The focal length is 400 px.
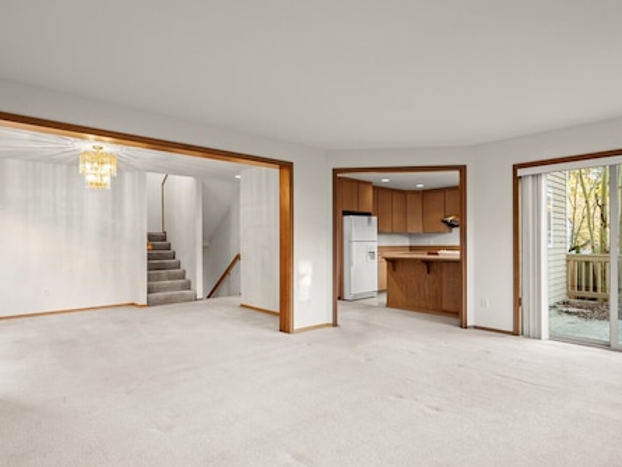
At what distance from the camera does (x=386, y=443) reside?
227 cm

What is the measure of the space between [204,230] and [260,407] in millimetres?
7538

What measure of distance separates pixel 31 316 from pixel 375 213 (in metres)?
6.70

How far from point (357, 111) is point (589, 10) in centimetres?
204

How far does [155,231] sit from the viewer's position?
9928 millimetres

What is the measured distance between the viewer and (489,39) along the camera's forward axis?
2.56 m

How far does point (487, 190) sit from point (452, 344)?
2141 millimetres

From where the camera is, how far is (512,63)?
2.89 meters

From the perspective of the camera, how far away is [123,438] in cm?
237

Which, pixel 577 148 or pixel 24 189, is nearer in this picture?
pixel 577 148

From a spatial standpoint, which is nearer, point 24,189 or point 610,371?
point 610,371

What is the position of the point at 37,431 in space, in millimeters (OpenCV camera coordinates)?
(-1727, 1250, 2473)

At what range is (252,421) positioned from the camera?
102 inches

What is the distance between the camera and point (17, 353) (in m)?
4.29

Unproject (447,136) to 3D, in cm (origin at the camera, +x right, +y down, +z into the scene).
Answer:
(170, -120, 497)

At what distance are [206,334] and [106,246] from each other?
3.57m

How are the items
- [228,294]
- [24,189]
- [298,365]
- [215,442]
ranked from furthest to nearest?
[228,294], [24,189], [298,365], [215,442]

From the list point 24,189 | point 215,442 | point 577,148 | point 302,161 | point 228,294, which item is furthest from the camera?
point 228,294

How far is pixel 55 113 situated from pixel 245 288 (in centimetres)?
455

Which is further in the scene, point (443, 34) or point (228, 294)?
point (228, 294)

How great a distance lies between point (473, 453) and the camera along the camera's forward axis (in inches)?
85.0

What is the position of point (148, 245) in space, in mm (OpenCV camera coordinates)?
(-3630, 278, 8929)

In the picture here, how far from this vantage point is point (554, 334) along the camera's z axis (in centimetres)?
485
